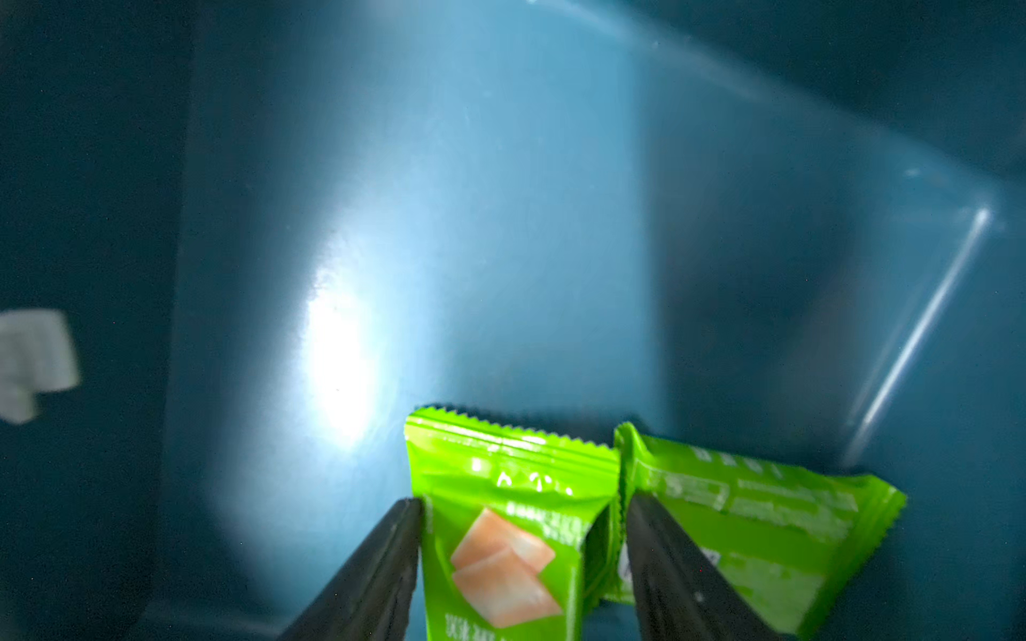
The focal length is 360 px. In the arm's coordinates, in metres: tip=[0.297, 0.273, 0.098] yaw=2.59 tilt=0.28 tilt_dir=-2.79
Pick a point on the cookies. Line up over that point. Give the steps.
Cookies: at (503, 533)
Going straight down, the gripper lands at: (518, 523)
Error right in the picture ~ -0.004 m
Error up in the picture ~ 0.003 m
Picture right, in the arm's axes = (cos(yaw), sin(yaw)) = (cos(2.59), sin(2.59)) = (-0.852, 0.524)
Picture up, in the arm's axes = (-sin(yaw), cos(yaw)) = (-0.524, -0.852)
Move = error right * picture right + error up * picture up = -0.004 * (-0.852, 0.524) + 0.003 * (-0.524, -0.852) = (0.002, -0.005) m
Goal = tip + move = (0.297, 0.273) + (0.002, -0.005) = (0.299, 0.268) m
Length of the move = sqrt(0.002**2 + (-0.005)**2) = 0.005 m
Lined up already (within 0.02 m)? 0.005 < 0.02, so yes
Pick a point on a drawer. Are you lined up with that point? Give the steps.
Drawer: at (472, 222)
Going straight down, the gripper lands at: (518, 523)
Error right in the picture ~ -0.009 m
Error up in the picture ~ 0.072 m
Picture right, in the arm's axes = (cos(yaw), sin(yaw)) = (cos(2.59), sin(2.59)) = (-0.852, 0.524)
Picture up, in the arm's axes = (-sin(yaw), cos(yaw)) = (-0.524, -0.852)
Move = error right * picture right + error up * picture up = -0.009 * (-0.852, 0.524) + 0.072 * (-0.524, -0.852) = (-0.030, -0.066) m
Goal = tip + move = (0.297, 0.273) + (-0.030, -0.066) = (0.267, 0.207) m
Length of the move = sqrt((-0.030)**2 + (-0.066)**2) = 0.072 m
Lined up (within 0.02 m)? 0.072 >= 0.02, so no
